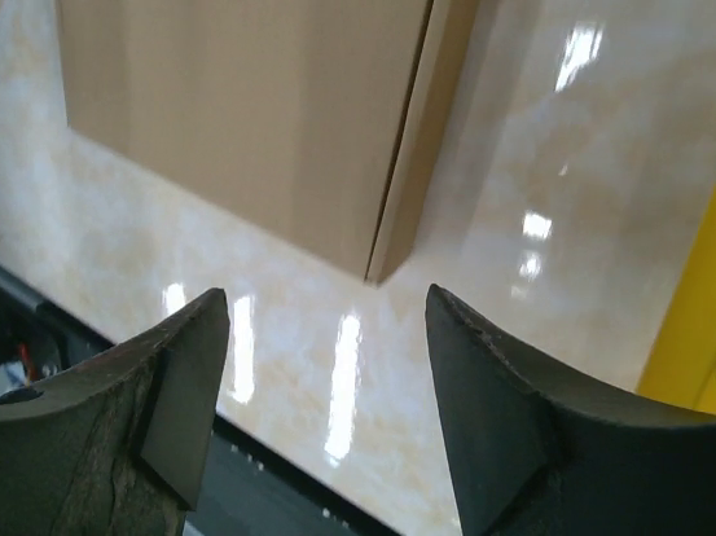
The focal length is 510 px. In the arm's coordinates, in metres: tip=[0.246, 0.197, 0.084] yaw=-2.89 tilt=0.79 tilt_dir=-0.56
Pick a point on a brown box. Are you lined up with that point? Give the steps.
Brown box: at (269, 60)
Going straight down, the gripper lands at: (433, 231)
Error right in the picture ≈ -0.052 m
Error up in the picture ≈ 0.065 m
Picture right, in the arm's axes = (cos(yaw), sin(yaw)) = (cos(-2.89), sin(-2.89)) = (-0.969, -0.249)
Picture up, in the arm's axes = (-sin(yaw), cos(yaw)) = (0.249, -0.969)
Move = error right · picture right + error up · picture up = -0.052 · (-0.969, -0.249) + 0.065 · (0.249, -0.969) = (0.067, -0.050) m
Target = tip + move = (0.246, 0.197) + (0.067, -0.050) = (0.313, 0.147) m
Length of the move = √(0.067² + (-0.050)²) = 0.084 m
Lined up (within 0.02 m)? 0.084 ≥ 0.02, so no
